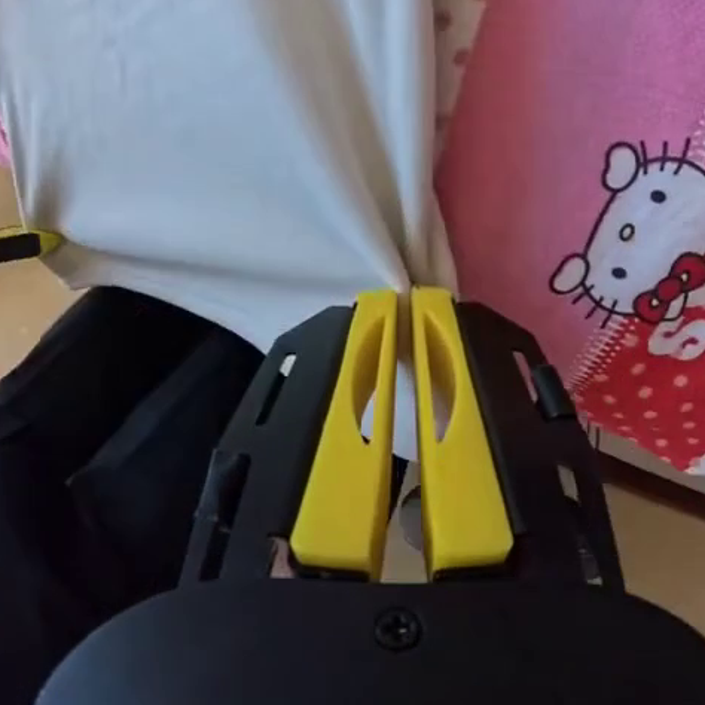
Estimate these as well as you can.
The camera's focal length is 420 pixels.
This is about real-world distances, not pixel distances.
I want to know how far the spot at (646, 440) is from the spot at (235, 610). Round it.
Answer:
About 29 centimetres
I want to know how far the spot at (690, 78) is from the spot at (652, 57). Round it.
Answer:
About 2 centimetres
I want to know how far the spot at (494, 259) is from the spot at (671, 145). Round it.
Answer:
About 11 centimetres
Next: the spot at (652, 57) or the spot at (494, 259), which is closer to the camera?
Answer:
The spot at (652, 57)
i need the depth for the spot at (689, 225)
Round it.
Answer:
About 15 centimetres
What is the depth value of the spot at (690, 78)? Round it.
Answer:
About 11 centimetres
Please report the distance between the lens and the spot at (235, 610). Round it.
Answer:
About 5 centimetres
